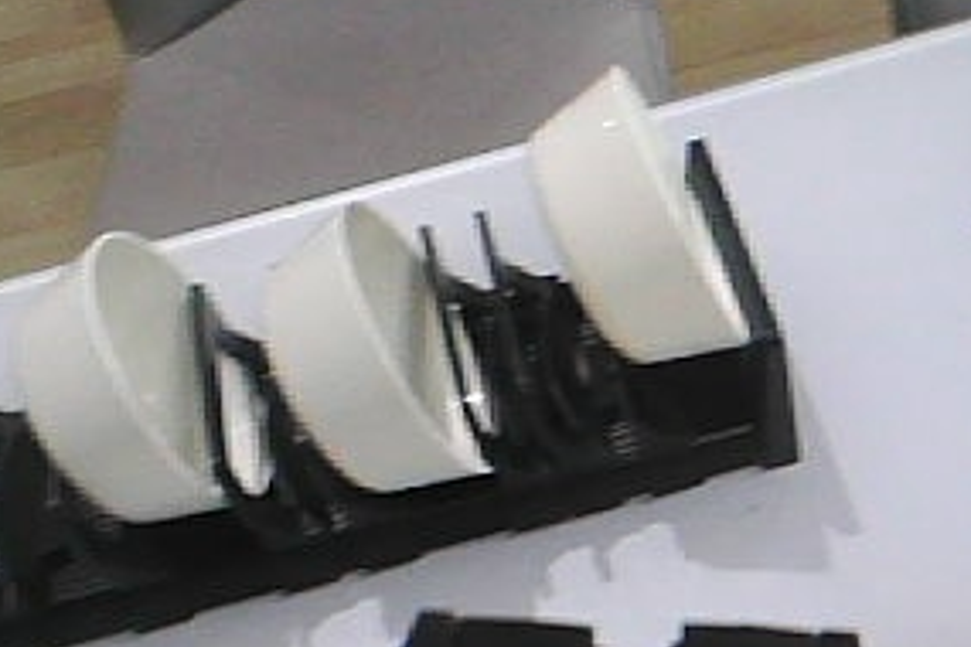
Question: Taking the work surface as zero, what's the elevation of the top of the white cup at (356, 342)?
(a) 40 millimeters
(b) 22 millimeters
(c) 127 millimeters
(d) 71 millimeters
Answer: c

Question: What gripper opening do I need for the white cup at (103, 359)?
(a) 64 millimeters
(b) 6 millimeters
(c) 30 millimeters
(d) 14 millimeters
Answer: a

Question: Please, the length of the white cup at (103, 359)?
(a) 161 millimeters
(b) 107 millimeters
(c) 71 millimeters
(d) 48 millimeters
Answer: b

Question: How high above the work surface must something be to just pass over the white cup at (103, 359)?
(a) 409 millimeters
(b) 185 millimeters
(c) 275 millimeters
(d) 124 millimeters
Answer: d

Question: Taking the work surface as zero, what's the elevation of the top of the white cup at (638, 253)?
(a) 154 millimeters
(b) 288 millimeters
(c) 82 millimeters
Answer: a

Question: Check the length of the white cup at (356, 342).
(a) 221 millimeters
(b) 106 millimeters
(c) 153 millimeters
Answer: b

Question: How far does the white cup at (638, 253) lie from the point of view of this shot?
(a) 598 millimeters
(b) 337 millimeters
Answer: a

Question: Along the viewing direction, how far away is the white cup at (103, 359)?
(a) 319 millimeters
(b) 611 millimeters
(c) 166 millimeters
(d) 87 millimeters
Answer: b

